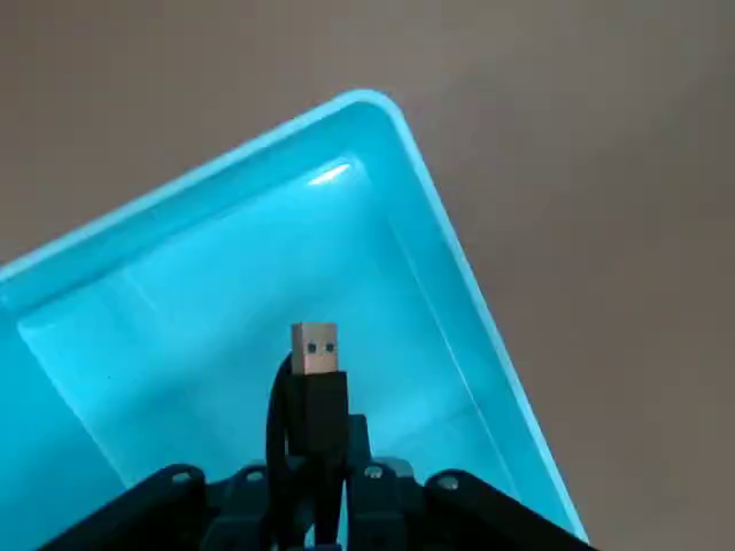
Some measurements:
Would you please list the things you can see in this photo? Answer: Blue plastic tray, USB plug with black cable, black gripper, brownish-grey surface
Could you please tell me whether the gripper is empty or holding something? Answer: Holding something
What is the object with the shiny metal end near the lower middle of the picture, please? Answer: It is a USB plug on a black cable.
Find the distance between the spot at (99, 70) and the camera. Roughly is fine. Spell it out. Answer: two hundred thirty-four millimetres
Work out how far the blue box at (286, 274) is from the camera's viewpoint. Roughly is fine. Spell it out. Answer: two hundred sixty-one millimetres
